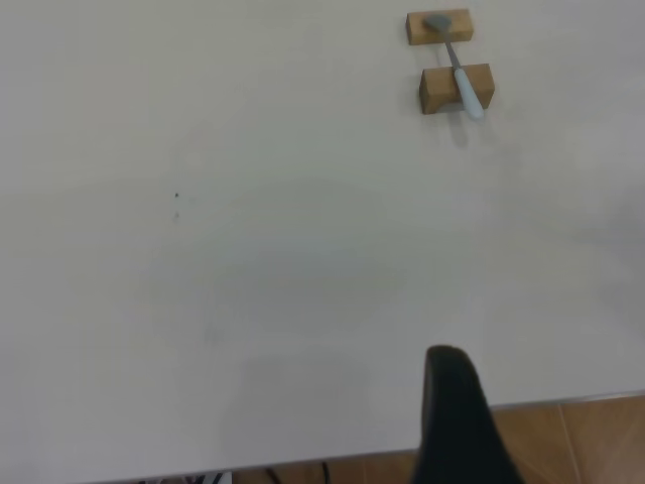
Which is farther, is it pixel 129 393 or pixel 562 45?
pixel 562 45

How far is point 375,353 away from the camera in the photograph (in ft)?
1.466

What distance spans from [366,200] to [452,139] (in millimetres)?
95

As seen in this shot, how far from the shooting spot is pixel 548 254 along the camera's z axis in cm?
48.0

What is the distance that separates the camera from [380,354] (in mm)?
447

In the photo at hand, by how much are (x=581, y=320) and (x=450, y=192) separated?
0.458 ft

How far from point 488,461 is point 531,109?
1.658 ft

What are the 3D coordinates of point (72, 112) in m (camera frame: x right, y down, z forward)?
(-0.226, -0.121, 0.548)

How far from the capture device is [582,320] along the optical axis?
1.496ft

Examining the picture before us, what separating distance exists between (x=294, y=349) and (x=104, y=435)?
0.463ft

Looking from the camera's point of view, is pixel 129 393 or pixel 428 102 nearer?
pixel 129 393

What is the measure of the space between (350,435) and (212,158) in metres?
0.255

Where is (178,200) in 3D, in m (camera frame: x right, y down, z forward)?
(-0.123, -0.041, 0.506)

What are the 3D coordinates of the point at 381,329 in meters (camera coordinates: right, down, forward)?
(0.038, 0.059, 0.455)

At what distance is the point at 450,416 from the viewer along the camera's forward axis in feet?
0.315

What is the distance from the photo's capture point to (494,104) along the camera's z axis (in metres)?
0.545

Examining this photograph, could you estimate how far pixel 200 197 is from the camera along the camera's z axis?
0.508 m

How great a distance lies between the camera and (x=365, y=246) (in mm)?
485

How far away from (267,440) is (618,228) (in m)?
0.313

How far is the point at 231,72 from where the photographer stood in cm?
56.6

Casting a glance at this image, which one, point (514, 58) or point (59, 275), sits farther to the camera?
point (514, 58)
